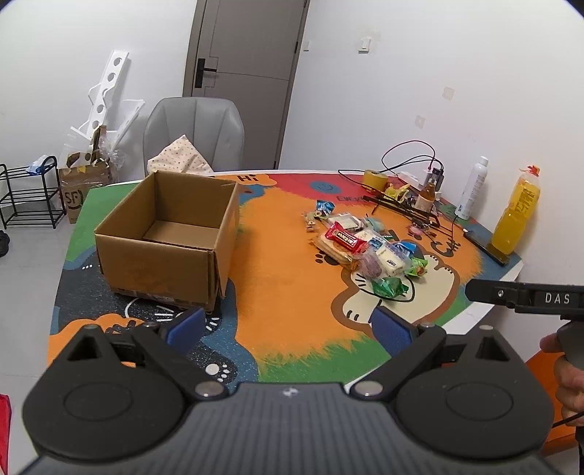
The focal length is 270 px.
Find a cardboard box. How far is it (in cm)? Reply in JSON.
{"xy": [177, 238], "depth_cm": 44.3}
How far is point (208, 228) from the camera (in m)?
0.485
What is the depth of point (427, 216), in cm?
74.3
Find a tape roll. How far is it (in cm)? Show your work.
Location: (376, 180)
Edges: (363, 175), (386, 184)
Size in the image = √((386 - 363)² + (184 - 175)²) = 25 px
Real size ≈ 8.0 cm
Distance = focal length × real size / size in the image = 270 × 8.0 / 25 = 86.4 cm
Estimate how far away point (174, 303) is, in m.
0.327
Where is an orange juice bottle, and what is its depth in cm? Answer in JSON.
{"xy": [510, 228], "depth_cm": 64.6}
